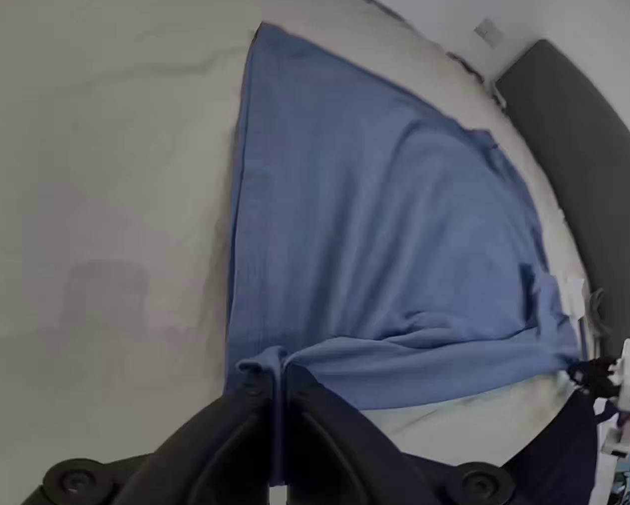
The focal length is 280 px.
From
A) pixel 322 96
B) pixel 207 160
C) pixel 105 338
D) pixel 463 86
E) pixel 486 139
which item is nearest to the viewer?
pixel 105 338

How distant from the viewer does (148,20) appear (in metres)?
0.249

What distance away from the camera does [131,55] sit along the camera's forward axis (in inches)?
8.46

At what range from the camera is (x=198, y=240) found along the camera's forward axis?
184 mm

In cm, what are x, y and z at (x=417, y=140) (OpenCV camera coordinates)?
(14.1, -14.8, 34.9)

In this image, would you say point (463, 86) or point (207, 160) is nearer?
point (207, 160)

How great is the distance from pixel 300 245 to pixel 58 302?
0.562 feet

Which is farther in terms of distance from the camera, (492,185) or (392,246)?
(492,185)

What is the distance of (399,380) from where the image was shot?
0.651 feet

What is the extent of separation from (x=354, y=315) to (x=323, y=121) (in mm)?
199

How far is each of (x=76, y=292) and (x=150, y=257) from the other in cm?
5.5

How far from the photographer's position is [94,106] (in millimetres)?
176

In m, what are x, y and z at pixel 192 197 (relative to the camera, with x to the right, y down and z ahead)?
(-0.090, -0.041, 0.193)

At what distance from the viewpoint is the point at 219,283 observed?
18.0 cm

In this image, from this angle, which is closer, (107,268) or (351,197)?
(107,268)

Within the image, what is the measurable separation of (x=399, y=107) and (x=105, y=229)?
0.392 metres

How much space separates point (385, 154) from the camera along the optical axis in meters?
0.298

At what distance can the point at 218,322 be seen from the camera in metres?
0.170

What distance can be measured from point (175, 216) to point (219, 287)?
6.0 centimetres

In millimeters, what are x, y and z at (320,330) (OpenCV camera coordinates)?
(5, 52, 187)

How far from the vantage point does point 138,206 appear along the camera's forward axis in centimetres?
17.0

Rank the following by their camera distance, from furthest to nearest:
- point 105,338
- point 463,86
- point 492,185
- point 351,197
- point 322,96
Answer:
1. point 463,86
2. point 492,185
3. point 322,96
4. point 351,197
5. point 105,338

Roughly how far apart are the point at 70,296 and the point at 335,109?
308 mm
